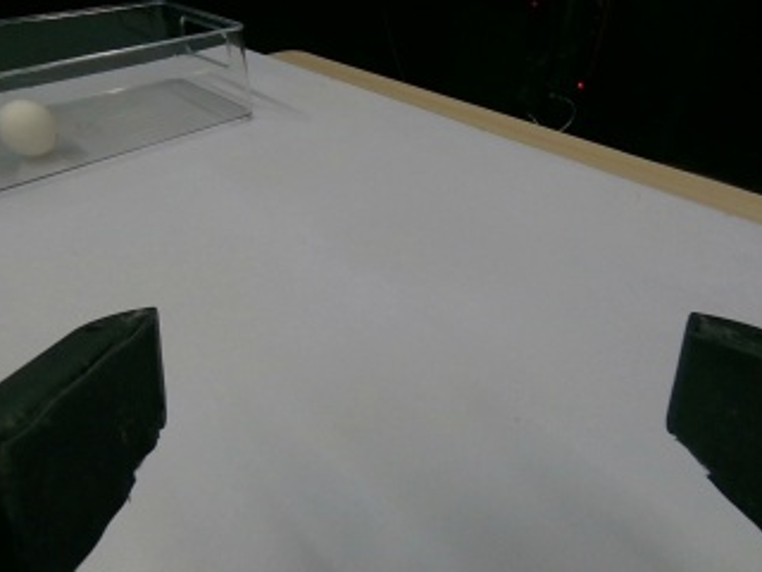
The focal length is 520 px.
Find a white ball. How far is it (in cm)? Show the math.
Pixel: (25, 122)
Edges: (26, 101), (26, 156)
Apparent size = 156 − 101 = 55 px
Actual size ≈ 4.1 cm
Distance = focal length × actual size / apparent size = 520 × 4.1 / 55 = 38.8 cm
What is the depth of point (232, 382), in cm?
22.6
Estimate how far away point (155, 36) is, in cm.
50.6
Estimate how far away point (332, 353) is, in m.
0.24
